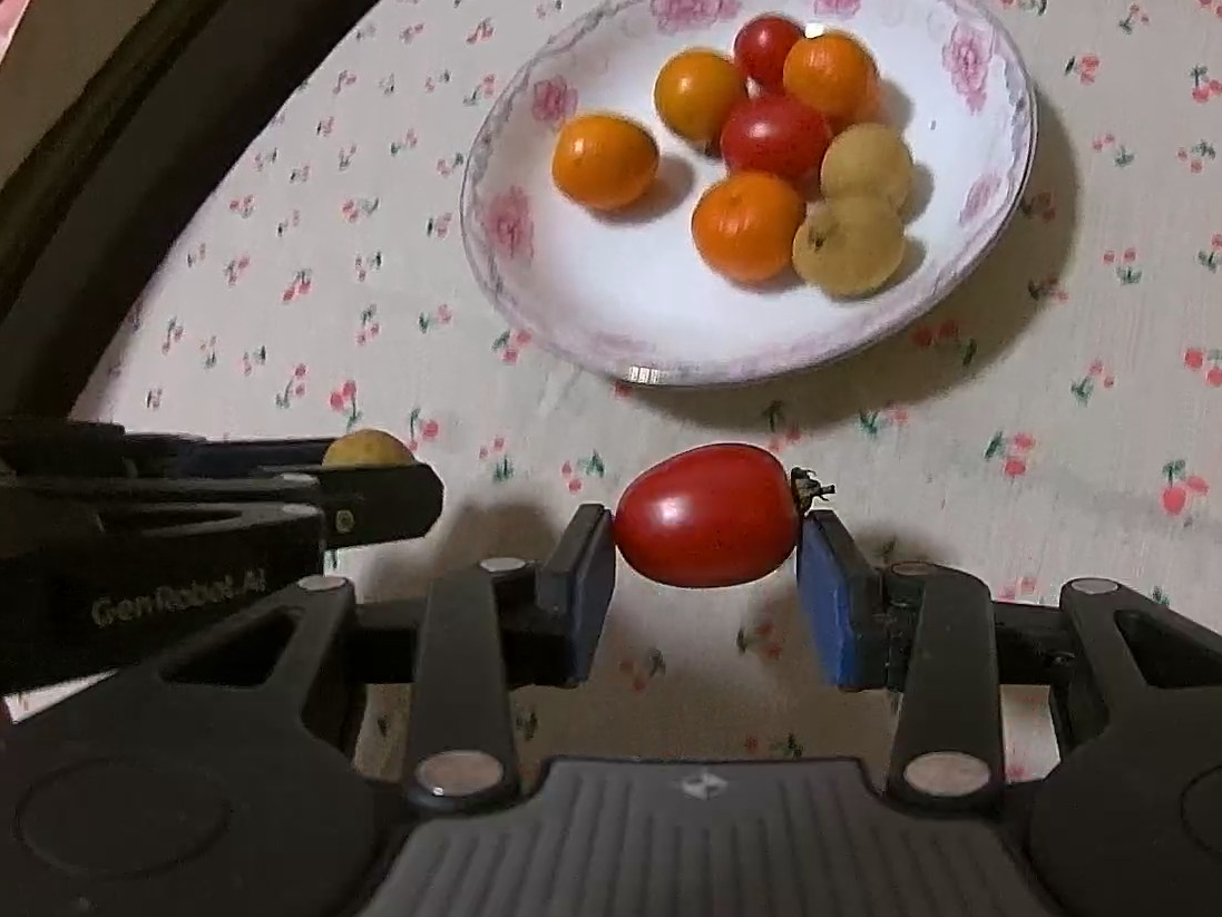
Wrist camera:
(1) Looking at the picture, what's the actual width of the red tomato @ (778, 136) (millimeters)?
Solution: approximately 34 mm
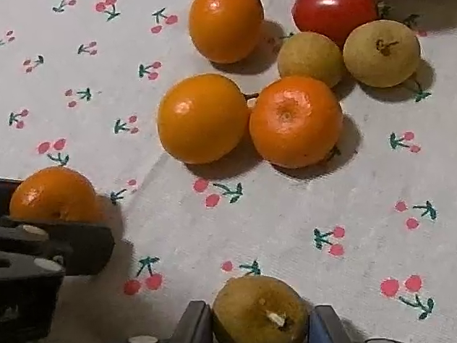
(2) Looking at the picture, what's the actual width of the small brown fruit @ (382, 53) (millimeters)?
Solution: approximately 30 mm
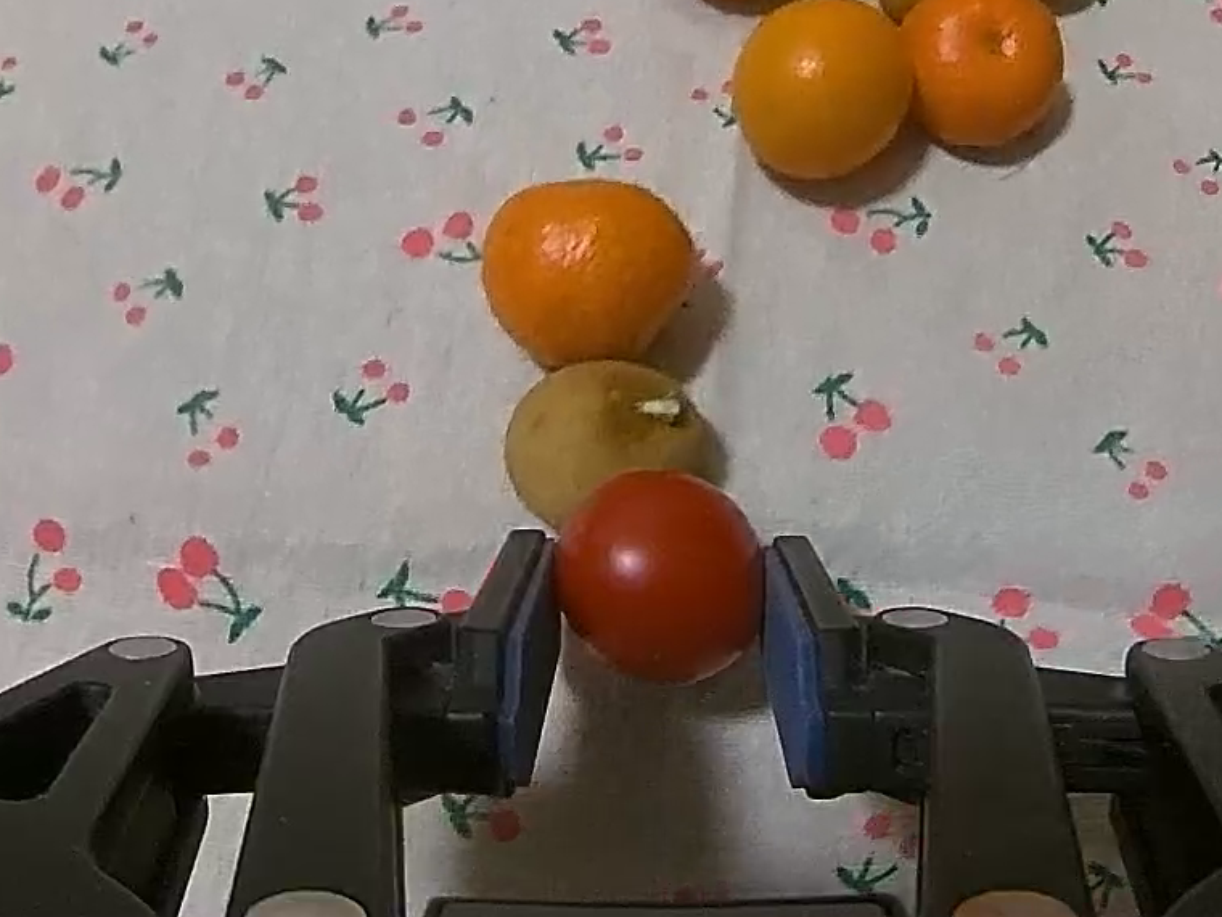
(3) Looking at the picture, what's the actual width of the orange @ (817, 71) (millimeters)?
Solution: approximately 35 mm
